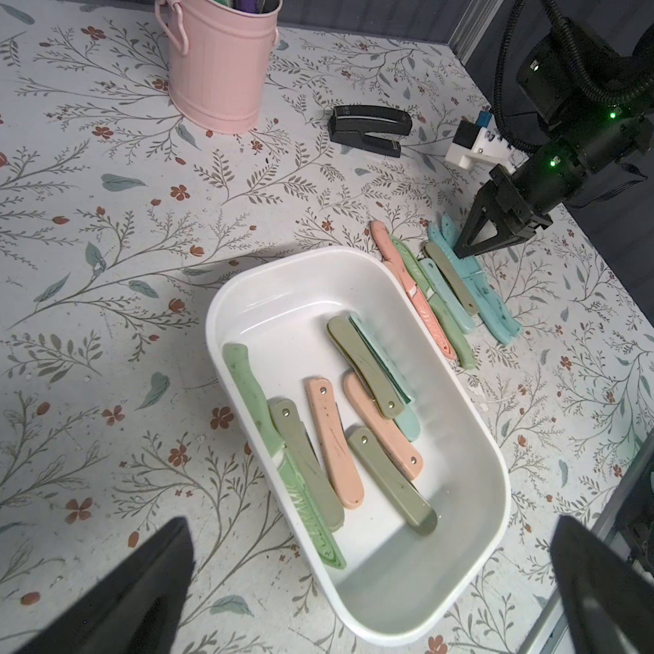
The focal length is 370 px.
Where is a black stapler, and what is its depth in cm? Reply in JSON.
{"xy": [354, 119], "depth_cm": 45.1}
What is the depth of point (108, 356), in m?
0.26
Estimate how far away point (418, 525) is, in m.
0.30
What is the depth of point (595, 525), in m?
0.39
